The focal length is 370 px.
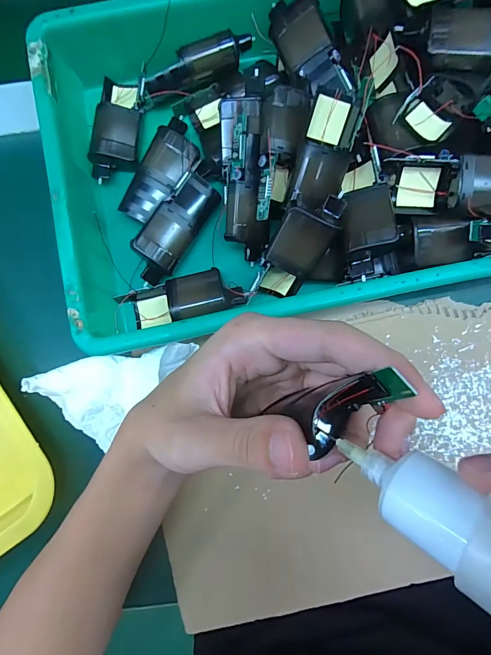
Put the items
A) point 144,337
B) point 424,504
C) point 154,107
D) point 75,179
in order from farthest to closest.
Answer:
1. point 154,107
2. point 75,179
3. point 144,337
4. point 424,504

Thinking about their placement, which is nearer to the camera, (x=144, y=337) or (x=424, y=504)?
(x=424, y=504)

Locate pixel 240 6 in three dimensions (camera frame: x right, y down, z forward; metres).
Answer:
(-0.004, -0.240, 0.275)

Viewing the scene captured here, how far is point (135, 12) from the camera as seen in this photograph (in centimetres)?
26.2

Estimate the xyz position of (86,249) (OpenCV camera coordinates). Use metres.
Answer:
(-0.113, -0.056, 0.261)

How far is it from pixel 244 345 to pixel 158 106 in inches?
10.25

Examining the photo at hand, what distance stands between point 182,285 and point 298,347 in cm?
15.8

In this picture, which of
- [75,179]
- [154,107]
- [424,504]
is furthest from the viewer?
[154,107]

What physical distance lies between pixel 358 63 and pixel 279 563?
357mm

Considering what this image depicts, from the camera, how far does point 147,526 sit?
0.221 metres

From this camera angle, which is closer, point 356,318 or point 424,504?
point 424,504

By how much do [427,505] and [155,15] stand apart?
0.339m

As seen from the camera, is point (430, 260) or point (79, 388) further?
point (79, 388)

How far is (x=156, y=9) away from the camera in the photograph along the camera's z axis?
26.3 cm

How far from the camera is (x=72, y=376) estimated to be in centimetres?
27.8

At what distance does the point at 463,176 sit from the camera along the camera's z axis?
0.230m

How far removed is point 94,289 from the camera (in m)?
0.263

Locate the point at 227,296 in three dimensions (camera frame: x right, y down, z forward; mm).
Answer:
(-14, -24, 276)

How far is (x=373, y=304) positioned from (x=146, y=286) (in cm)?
18.0

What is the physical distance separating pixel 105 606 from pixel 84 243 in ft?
0.783

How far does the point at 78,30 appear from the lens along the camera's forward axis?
0.870ft

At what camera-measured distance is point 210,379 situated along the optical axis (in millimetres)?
165

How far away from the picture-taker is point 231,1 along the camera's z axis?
27.2 cm
